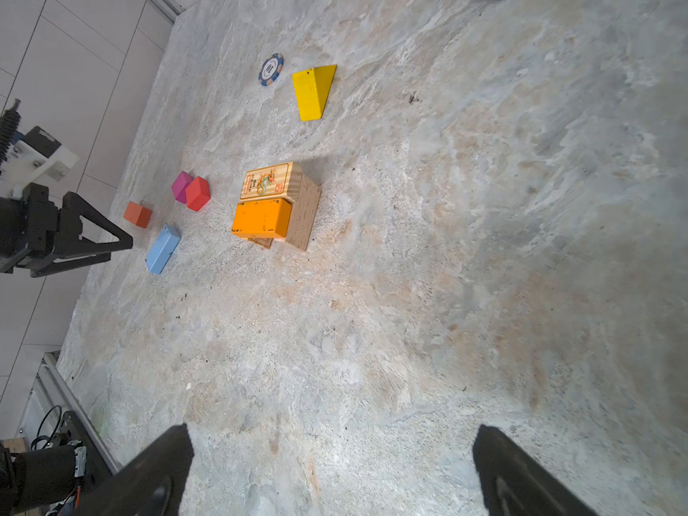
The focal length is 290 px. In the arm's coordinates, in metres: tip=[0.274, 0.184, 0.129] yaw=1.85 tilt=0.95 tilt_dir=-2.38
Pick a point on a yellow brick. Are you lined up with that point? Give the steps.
Yellow brick: at (261, 217)
Where the gripper would land, going straight down: (425, 414)
Gap right in the picture ≈ -0.110 m
Gap up in the picture ≈ 0.145 m
Picture right, in the arm's axes = (cos(yaw), sin(yaw)) = (cos(1.85), sin(1.85)) = (-0.276, 0.961)
Picture up, in the arm's axes = (-sin(yaw), cos(yaw)) = (-0.961, -0.276)
Move = gap right * picture right + gap up * picture up = -0.110 * (-0.276, 0.961) + 0.145 * (-0.961, -0.276) = (-0.109, -0.146) m
Goal = tip + move = (0.274, 0.184) + (-0.109, -0.146) = (0.165, 0.038) m
Length of the move = sqrt((-0.109)^2 + (-0.146)^2) = 0.182 m
Lined up (within 0.02 m)? 0.182 >= 0.02, so no
